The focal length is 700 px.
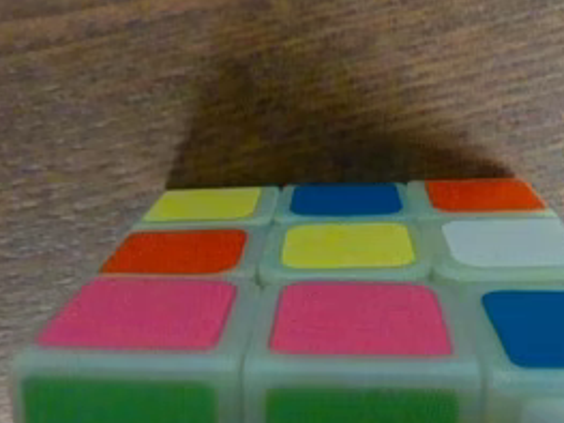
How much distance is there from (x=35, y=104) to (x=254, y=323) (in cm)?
6.3

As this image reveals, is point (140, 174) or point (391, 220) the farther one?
point (140, 174)

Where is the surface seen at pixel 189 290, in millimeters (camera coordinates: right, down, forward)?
(-9, 8, 72)

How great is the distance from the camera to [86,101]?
10.9 cm

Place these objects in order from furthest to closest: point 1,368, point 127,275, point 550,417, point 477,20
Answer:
point 1,368, point 477,20, point 127,275, point 550,417

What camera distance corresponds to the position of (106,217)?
0.114 meters

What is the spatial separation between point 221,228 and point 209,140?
0.023 m

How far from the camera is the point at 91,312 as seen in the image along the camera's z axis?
68 millimetres

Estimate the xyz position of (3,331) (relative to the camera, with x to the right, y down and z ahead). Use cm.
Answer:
(-4.6, 2.0, 12.2)

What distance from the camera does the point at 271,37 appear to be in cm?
10.3

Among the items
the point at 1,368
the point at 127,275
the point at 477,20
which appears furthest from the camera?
the point at 1,368

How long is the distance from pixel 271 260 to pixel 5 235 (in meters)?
0.057

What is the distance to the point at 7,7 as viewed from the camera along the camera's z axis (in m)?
0.106

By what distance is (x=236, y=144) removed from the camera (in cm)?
10.8

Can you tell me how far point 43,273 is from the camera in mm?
118

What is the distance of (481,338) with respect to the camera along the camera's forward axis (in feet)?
0.197

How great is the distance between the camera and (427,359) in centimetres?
5.7

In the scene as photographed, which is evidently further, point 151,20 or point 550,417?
point 151,20

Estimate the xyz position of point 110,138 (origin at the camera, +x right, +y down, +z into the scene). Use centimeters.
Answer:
(-2.6, -1.1, 11.0)

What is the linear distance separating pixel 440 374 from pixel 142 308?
29 millimetres

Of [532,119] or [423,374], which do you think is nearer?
[423,374]

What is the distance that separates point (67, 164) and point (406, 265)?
6.0 centimetres

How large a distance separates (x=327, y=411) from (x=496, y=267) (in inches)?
1.13
